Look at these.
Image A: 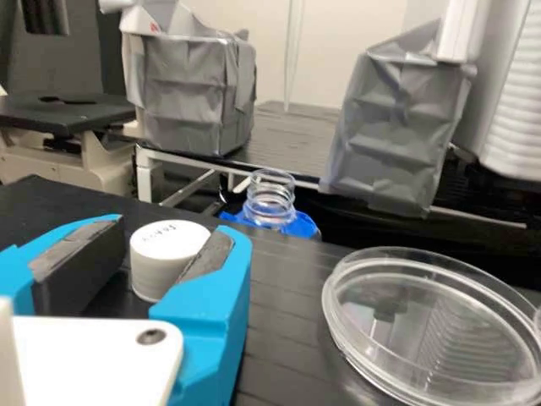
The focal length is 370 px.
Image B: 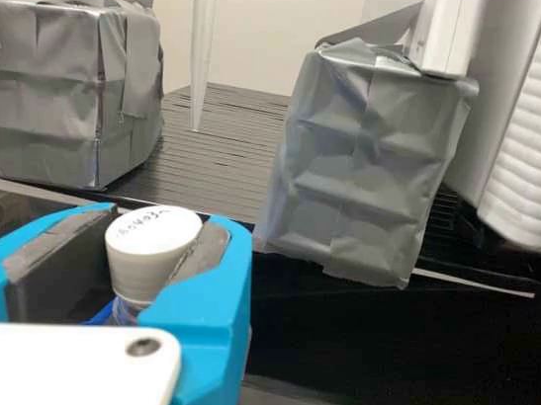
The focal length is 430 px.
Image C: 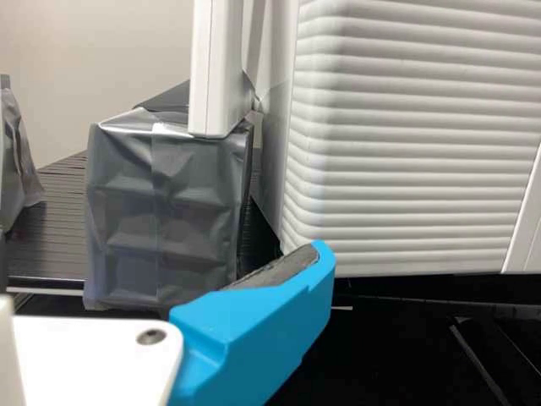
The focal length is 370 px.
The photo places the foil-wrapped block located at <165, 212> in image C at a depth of 212 mm.
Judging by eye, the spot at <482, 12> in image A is 318 mm from the camera.
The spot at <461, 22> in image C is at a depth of 168 mm.
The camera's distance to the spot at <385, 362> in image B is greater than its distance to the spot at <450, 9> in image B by 215 mm.
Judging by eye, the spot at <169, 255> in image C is 222 mm from the camera.
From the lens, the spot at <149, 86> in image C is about 699 mm away.
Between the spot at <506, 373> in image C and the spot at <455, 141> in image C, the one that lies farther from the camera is the spot at <506, 373> in image C.
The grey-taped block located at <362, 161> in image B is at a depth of 226 mm.
